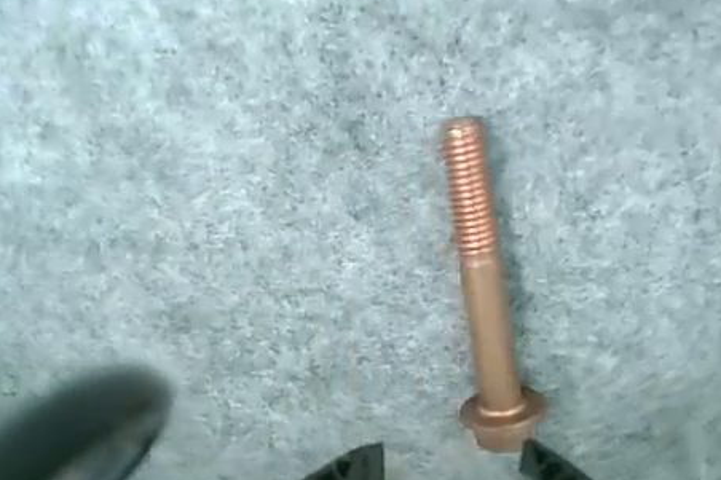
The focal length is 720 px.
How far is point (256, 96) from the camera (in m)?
0.152
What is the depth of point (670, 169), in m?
0.151
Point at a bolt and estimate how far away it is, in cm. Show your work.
Location: (482, 283)
Edge pixels: (480, 120), (505, 451)
Size in the image = √((505 − 480)² + (451 − 120)²) = 332 px
True size ≈ 7.7 cm
Distance = focal length × true size / size in the image = 720 × 7.7 / 332 = 16.7 cm
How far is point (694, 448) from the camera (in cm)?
18.1
